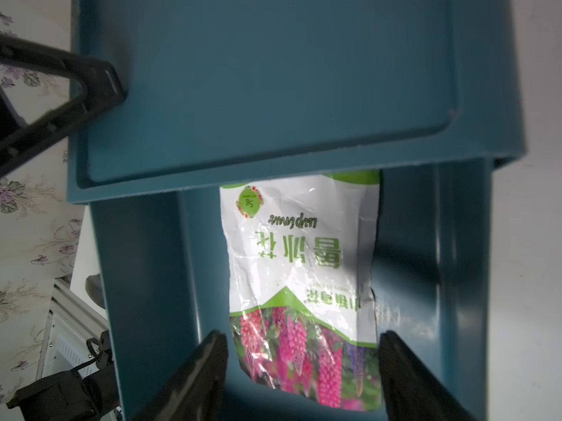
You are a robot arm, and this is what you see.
the drawer at <148, 273> horizontal side vs hand: left
end effector tip to the seed bag at <298, 255> distance (cm): 5
jaw tips to the drawer at <148, 273> forward along the approach axis (cm): 6
